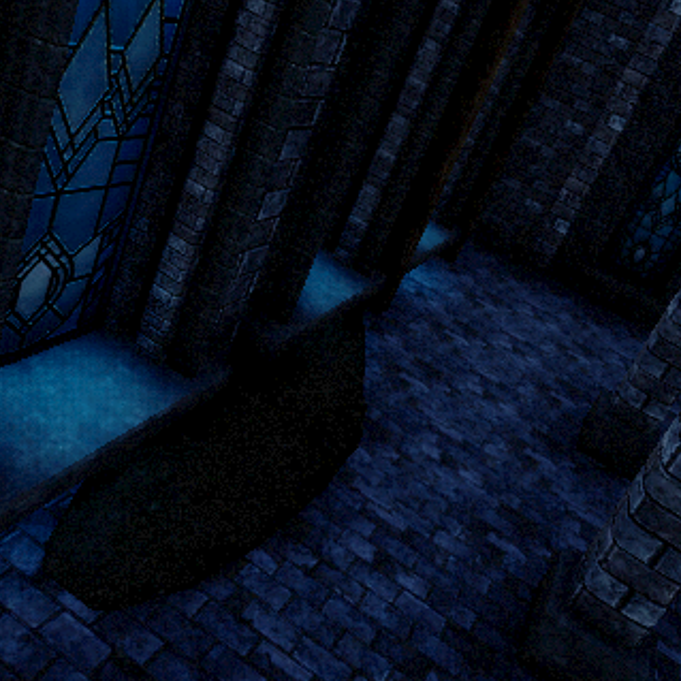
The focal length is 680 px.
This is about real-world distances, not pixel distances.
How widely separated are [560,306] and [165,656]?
335 inches

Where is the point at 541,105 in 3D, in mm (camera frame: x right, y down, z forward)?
(3417, -3992, 10818)

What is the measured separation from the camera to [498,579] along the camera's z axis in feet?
17.5

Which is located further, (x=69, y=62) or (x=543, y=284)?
(x=543, y=284)

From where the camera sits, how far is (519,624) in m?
5.06

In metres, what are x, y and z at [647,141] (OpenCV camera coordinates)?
(5.10, -3.29, 10.42)

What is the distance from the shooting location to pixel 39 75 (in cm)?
251

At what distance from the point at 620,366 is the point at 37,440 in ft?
26.3

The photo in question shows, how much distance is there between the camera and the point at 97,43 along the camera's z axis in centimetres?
349

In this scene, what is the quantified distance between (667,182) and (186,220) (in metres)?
9.22

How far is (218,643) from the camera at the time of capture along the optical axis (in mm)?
4219

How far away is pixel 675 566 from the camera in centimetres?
411

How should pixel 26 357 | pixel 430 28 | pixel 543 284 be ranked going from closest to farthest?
pixel 26 357, pixel 430 28, pixel 543 284

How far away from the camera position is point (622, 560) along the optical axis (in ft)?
14.0

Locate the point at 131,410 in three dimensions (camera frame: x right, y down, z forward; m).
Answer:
(-1.27, 0.40, 4.57)

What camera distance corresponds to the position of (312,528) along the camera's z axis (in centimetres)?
515

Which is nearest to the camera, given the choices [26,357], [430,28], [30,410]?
[30,410]

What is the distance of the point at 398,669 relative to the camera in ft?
14.6

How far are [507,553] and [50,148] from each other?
14.4 ft

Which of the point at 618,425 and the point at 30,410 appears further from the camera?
the point at 618,425

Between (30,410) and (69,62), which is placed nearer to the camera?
(69,62)

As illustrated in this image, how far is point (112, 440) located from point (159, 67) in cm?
221

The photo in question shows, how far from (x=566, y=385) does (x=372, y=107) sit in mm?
4946
